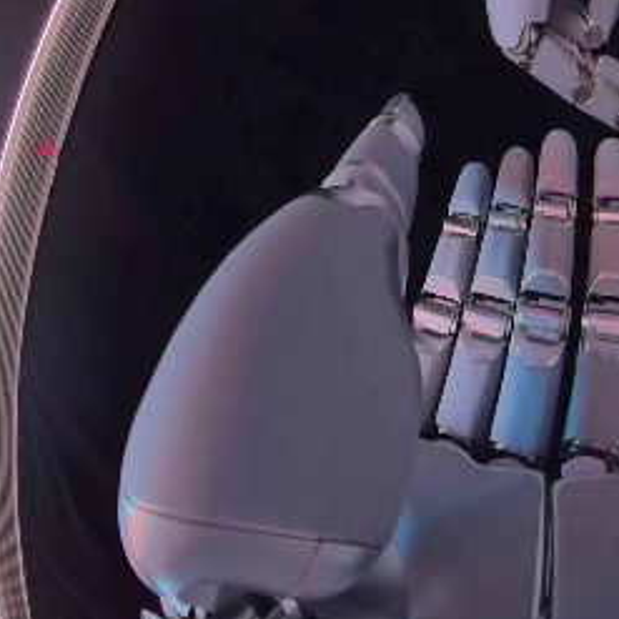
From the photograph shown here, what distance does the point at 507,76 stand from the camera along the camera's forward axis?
49.1 cm

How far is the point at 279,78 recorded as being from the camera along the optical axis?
687 millimetres

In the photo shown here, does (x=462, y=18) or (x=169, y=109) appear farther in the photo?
(x=169, y=109)

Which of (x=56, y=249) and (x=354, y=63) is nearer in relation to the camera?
(x=354, y=63)

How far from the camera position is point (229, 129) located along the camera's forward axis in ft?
2.400

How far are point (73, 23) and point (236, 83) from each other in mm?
815

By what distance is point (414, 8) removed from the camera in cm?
56.7

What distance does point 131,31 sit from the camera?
938 mm

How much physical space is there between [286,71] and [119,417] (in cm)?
80.2

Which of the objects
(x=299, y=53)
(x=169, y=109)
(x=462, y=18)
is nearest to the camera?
(x=462, y=18)

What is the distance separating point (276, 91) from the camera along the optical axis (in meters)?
0.687

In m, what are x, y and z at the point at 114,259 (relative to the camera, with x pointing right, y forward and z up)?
(-0.534, 0.859, 0.091)

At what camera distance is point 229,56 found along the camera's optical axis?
0.751 metres

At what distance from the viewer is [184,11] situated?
2.759 feet

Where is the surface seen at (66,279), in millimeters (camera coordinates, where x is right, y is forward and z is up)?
(-770, 949, 46)

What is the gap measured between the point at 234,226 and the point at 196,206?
11.9cm

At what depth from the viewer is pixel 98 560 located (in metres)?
0.842

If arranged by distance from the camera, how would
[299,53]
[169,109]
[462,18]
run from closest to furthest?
[462,18], [299,53], [169,109]

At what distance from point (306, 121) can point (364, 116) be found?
0.401 ft

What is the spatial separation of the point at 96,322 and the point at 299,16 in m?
0.833

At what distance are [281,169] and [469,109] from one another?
0.379 metres

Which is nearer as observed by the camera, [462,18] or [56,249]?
[462,18]

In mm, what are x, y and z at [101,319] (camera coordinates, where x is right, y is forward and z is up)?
(-574, 869, -39)
